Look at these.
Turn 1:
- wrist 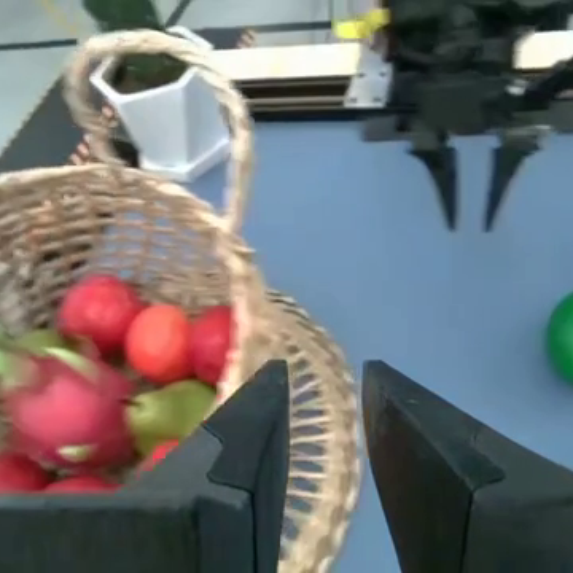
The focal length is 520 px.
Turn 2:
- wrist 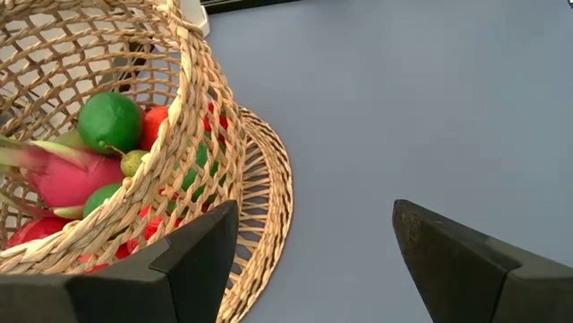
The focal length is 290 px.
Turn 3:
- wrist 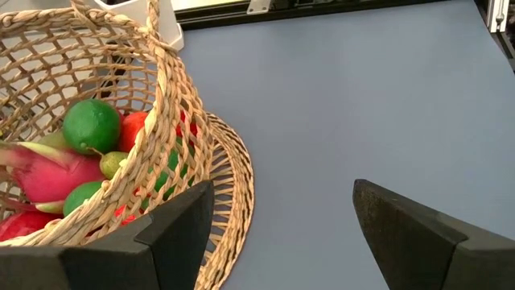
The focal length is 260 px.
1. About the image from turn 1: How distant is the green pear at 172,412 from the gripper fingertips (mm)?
303
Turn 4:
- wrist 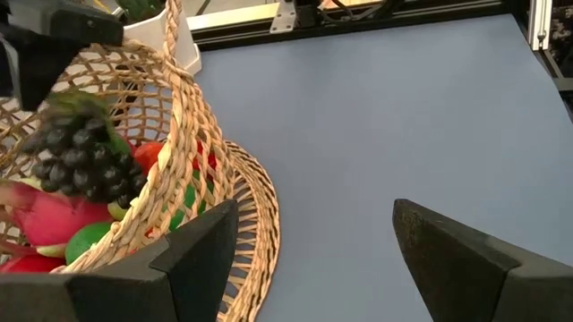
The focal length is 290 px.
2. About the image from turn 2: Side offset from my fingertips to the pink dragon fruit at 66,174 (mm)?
left: 244
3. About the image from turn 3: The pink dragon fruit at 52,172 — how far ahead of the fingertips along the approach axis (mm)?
175
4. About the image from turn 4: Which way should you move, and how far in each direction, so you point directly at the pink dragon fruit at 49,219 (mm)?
left: 259 / down: 101
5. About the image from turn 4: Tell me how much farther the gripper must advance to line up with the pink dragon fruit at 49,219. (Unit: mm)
162
